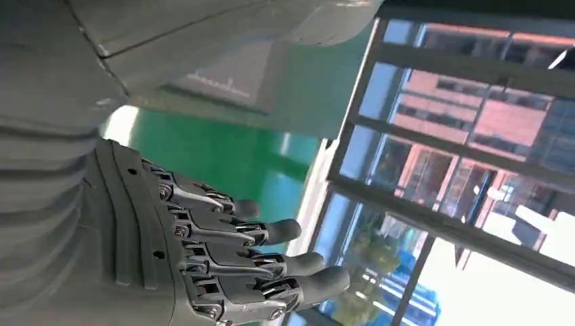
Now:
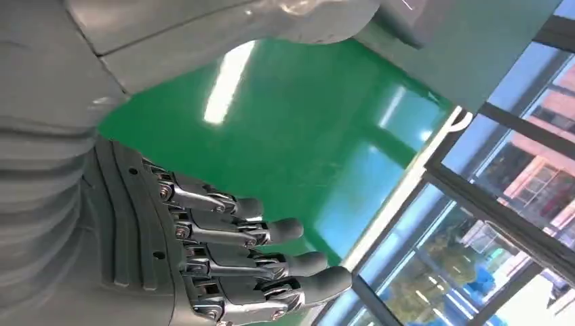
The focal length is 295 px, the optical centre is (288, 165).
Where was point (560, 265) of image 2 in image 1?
[448, 229]
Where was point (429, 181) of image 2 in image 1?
[334, 191]
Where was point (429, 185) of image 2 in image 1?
[335, 195]
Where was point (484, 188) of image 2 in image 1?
[380, 185]
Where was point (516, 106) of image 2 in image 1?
[382, 113]
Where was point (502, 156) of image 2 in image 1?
[386, 153]
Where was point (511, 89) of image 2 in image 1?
[375, 101]
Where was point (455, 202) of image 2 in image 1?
[361, 203]
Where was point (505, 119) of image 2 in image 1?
[377, 126]
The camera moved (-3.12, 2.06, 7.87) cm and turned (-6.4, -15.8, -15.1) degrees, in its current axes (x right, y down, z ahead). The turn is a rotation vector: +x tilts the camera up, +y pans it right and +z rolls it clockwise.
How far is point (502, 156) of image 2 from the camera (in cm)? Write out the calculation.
In image 1: (386, 153)
Lens distortion: small
Corrected for the turn = (386, 153) rotated by (6.4, 15.8, 15.1) degrees = (493, 158)
Shift in x = 493 - 502 = -9 px, too small to triangulate
Estimated depth: about 180.3 cm
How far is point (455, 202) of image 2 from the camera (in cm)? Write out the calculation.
In image 1: (361, 203)
Lens distortion: small
Corrected for the turn = (361, 203) rotated by (6.4, 15.8, 15.1) degrees = (444, 203)
Shift in x = 444 - 455 = -11 px
Pixels from centre = 444 - 288 = 156 px
Depth = (focal length * move right - pixels from centre * move ahead) / shift = (295 * (-3.12) - 156 * 7.87) / (-11) = (-920.4 - 1227.72) / (-11) = -2148.12 / (-11) = 195.3 cm
